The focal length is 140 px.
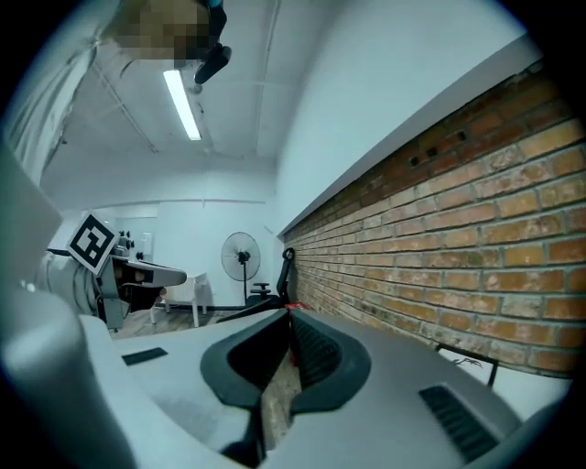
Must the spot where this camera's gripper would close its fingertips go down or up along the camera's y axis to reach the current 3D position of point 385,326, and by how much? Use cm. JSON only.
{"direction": "down", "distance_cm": 31.6}

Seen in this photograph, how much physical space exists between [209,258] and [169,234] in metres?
0.927

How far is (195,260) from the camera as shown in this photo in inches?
85.62

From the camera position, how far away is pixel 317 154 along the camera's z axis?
0.843 metres

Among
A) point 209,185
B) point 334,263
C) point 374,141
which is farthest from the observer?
point 209,185

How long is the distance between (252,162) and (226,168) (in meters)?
0.558

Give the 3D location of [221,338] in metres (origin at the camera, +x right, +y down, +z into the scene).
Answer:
(-0.038, 0.053, 0.059)

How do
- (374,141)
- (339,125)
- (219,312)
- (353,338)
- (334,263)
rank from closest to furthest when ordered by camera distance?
(353,338) → (374,141) → (339,125) → (334,263) → (219,312)

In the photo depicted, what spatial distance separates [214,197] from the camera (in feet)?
7.888

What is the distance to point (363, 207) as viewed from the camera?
649mm

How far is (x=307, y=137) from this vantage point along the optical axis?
102.1 centimetres

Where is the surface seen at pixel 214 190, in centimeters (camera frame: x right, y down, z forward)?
(-153.5, -93.3, 241.7)

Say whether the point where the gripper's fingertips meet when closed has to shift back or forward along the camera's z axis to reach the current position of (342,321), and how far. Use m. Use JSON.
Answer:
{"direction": "back", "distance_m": 0.024}

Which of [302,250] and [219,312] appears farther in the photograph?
[219,312]

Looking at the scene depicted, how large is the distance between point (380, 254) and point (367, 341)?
58.7cm

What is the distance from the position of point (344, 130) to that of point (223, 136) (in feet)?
8.478

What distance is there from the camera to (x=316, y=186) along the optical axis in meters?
0.877

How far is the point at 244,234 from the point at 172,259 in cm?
151.8

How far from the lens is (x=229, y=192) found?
2.497 m

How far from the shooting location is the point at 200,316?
6.081 ft

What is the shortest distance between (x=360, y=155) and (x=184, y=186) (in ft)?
10.157

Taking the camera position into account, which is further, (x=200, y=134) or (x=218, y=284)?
(x=218, y=284)

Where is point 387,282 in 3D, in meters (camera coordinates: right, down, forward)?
(0.387, 0.180, 0.484)

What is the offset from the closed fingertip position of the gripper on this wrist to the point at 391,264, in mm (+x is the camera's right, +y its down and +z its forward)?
(401, 50, 371)

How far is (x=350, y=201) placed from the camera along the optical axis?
74.8 centimetres

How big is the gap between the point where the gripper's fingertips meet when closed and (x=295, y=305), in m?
1.356

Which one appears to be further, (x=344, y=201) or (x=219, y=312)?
(x=219, y=312)
